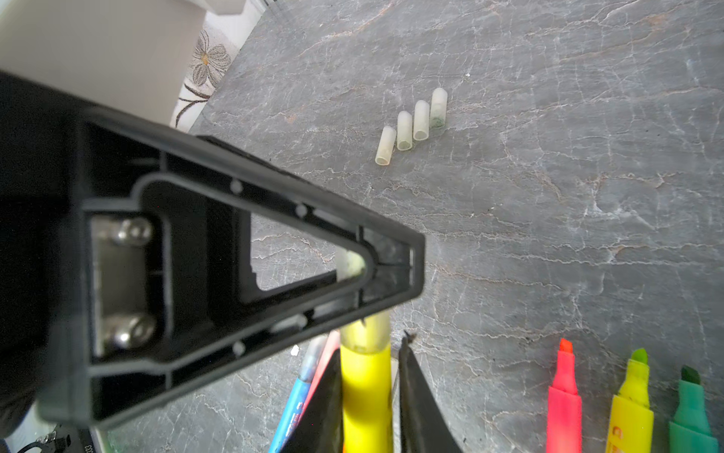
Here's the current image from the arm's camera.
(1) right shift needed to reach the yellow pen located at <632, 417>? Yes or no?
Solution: Yes.
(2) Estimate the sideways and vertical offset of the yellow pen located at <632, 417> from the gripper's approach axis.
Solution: Right by 131 mm, then down by 53 mm.
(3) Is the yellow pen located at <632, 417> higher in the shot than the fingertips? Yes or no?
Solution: No.
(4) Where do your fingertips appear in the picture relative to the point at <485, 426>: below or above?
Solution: Above.
